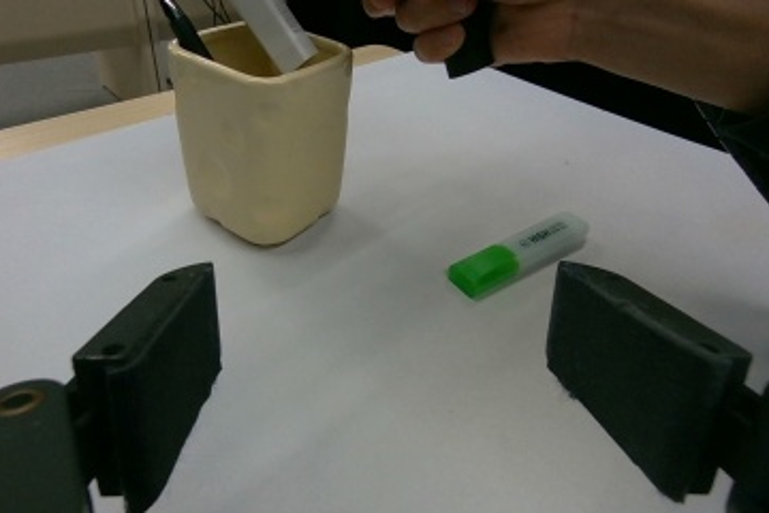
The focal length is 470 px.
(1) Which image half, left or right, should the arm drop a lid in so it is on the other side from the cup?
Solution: right
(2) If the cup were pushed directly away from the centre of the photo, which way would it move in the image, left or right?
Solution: left
